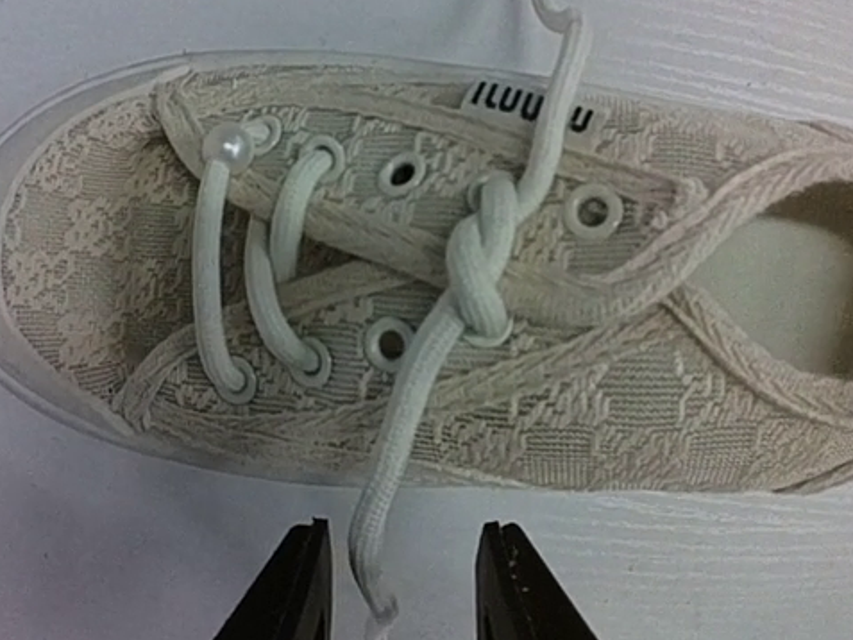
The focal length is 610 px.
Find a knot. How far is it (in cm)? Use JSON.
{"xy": [481, 240], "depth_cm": 8.9}
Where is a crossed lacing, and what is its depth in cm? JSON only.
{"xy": [469, 310], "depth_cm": 8.6}
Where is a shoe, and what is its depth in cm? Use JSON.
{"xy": [755, 301], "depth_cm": 10.6}
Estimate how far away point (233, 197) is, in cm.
10.5
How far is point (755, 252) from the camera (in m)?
0.107
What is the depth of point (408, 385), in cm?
9.1
